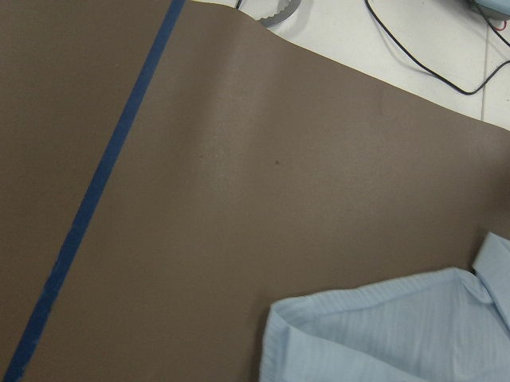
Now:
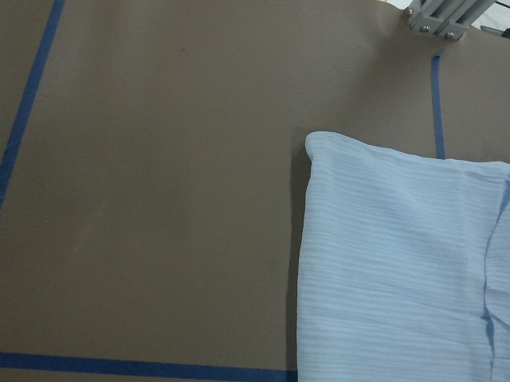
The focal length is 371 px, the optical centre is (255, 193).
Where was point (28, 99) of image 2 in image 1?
[87, 206]
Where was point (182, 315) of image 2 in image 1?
out of view
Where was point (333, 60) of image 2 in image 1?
[443, 196]
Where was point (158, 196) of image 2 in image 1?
[223, 359]
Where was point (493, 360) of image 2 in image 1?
out of view
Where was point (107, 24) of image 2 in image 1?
[195, 118]
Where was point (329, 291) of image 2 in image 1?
out of view
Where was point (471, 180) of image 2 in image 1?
out of view
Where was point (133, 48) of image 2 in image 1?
[220, 153]
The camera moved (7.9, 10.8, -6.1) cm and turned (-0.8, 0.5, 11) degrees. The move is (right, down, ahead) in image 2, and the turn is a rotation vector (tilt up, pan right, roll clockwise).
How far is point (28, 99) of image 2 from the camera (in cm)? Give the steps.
Same point in image 1: (87, 206)
Lens distortion: small
Without the rotation = (87, 206) rotated by (0.8, -0.5, -11) degrees = (88, 233)
Parallax in y = 233 - 99 = 134 px
Pixels from centre = 233 - 193 = 40 px
Depth = (focal length * move down - pixels from centre * move ahead) / parallax = (371 * 10.8 - 40 * (-6.1)) / 134 = (4006.8 - (-244)) / 134 = 4250.8 / 134 = 31.7 cm
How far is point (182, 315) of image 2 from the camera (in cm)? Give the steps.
Same point in image 1: out of view, so can't triangulate
Estimated depth ≈ 28.6 cm
